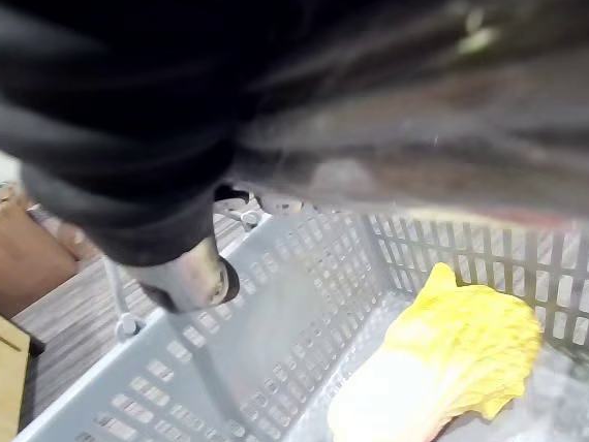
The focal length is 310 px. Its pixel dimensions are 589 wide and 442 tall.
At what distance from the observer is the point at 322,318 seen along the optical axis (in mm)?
295

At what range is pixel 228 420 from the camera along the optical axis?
0.235 metres

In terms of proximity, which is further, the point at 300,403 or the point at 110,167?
the point at 300,403

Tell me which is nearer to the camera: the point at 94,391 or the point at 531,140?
the point at 531,140

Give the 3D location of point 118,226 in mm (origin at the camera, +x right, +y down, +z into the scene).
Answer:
(-39, 1, 66)

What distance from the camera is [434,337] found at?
0.257m

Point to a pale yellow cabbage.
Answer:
(445,369)

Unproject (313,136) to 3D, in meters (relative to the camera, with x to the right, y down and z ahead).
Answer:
(0.004, -0.017, 0.064)

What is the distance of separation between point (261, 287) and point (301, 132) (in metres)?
0.195

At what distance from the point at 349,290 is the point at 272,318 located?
9.5 centimetres

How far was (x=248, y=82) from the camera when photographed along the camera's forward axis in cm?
6.1

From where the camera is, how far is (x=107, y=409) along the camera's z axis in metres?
0.174

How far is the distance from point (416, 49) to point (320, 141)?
0.075 ft

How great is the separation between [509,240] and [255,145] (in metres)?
0.226

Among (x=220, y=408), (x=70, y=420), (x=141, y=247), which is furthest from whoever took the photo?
(x=220, y=408)

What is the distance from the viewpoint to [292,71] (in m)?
0.059

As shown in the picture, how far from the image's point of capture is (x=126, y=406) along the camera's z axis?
0.181 metres

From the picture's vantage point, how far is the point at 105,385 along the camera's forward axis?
0.564 ft
